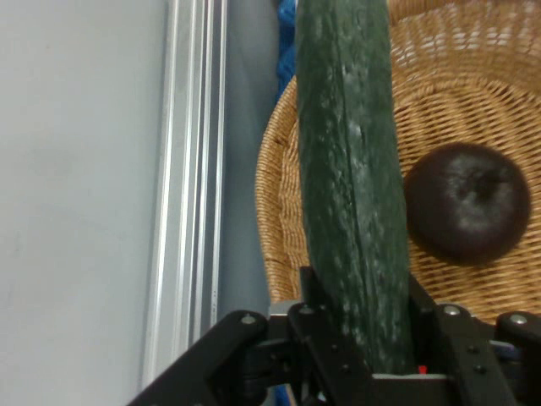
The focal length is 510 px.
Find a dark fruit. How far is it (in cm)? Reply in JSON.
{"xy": [467, 201], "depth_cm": 32.0}
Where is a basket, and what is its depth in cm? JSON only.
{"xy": [284, 195], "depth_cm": 40.4}
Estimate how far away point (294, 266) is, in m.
0.39
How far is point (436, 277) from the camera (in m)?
0.38
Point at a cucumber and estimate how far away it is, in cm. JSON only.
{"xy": [352, 178], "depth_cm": 14.9}
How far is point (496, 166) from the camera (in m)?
0.32
